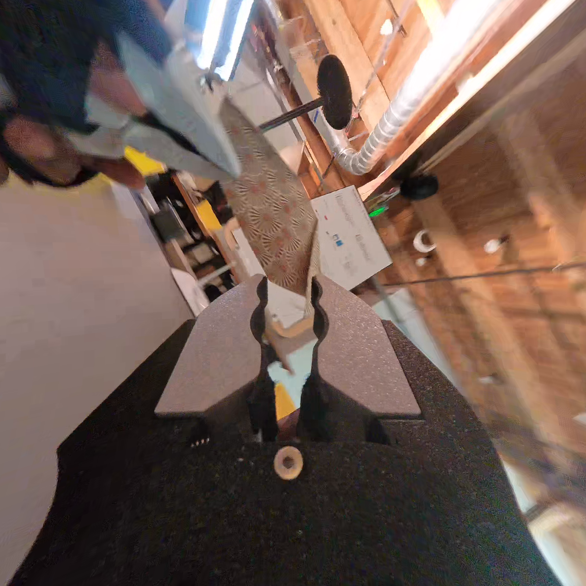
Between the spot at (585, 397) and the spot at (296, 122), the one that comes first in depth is the spot at (585, 397).
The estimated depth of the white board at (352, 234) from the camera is 0.757 metres.
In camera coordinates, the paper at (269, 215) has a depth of 0.160 metres.
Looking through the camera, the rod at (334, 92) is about 1.602 metres away.
